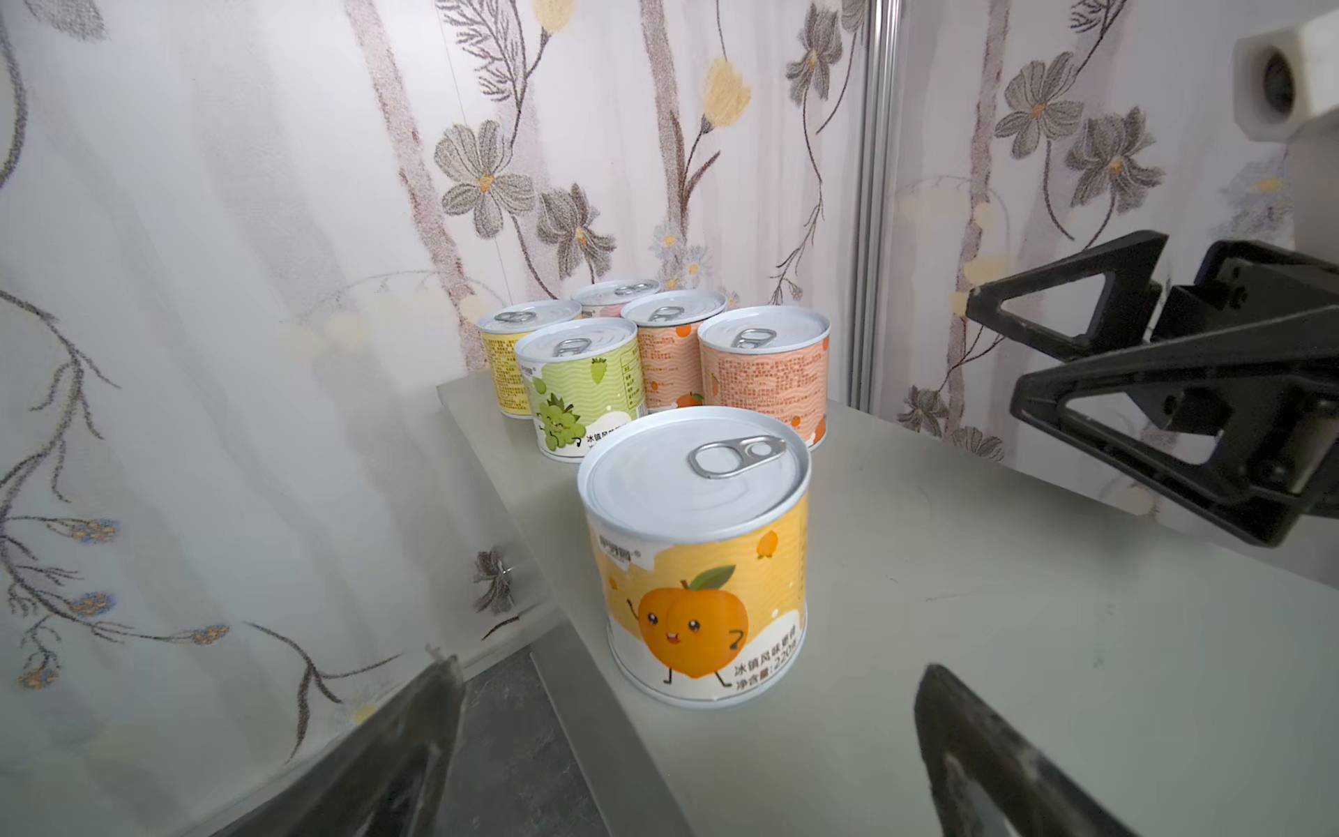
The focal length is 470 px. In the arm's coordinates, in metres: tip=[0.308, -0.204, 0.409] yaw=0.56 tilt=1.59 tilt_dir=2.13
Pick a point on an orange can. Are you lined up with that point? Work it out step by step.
Orange can: pixel (699, 580)
Where the gripper would land if lowered vertically: below the picture
Gap right in the picture ≈ 0.005 m
Gap up in the picture ≈ 0.031 m
Picture right, in the arm's axes = (cos(yaw), sin(yaw)) = (cos(0.56), sin(0.56)) = (0.847, 0.531)
Picture up, in the arm's axes = (-sin(yaw), cos(yaw)) = (-0.531, 0.847)
Move = gap right * picture right + gap up * picture up = 0.005 * (0.847, 0.531) + 0.031 * (-0.531, 0.847) = (-0.012, 0.029) m
New position = tip + move = (0.308, -0.204) + (-0.012, 0.029) = (0.296, -0.175) m
Length of the move = sqrt((-0.012)^2 + 0.029^2) = 0.031 m
Lined up (within 0.02 m)? 0.031 >= 0.02, so no
